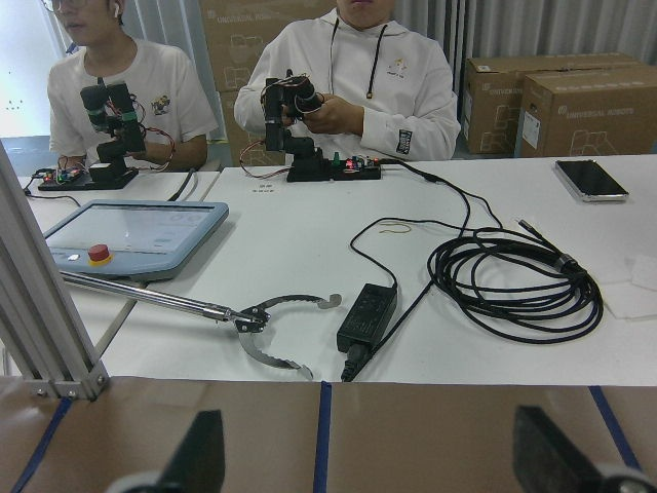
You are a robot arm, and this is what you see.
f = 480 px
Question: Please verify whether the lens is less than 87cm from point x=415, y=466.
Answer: yes

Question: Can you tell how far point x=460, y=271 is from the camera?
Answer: Maybe 69.4cm.

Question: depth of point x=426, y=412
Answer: About 41.1cm from the camera.

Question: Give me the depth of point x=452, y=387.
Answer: That's 42.9cm.

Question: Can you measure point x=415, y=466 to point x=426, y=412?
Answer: It comes to 5.3cm.

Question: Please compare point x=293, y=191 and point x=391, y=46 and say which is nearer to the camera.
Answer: Pretty sure it's point x=293, y=191.

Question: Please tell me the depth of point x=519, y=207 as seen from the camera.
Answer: 84.5cm from the camera.

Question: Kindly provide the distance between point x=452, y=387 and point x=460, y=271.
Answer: Estimated: 29.0cm.

